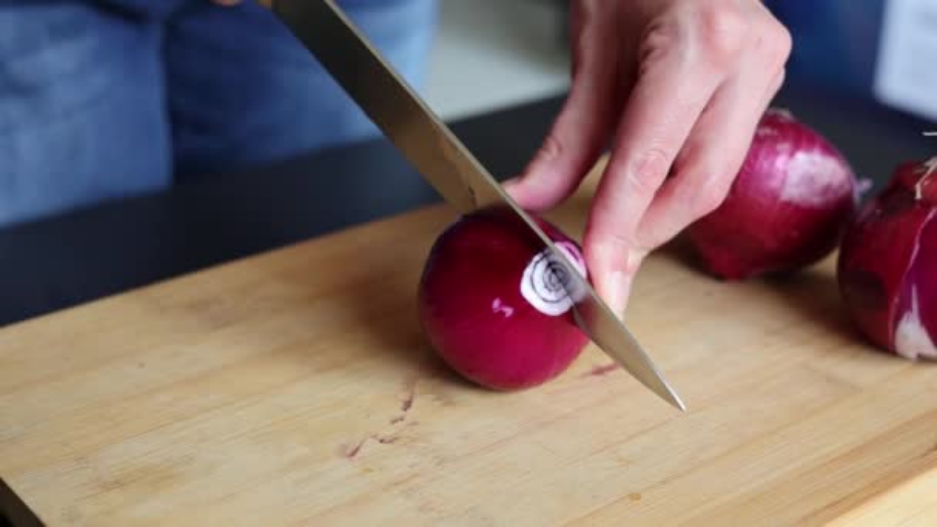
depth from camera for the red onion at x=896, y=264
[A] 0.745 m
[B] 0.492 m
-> A
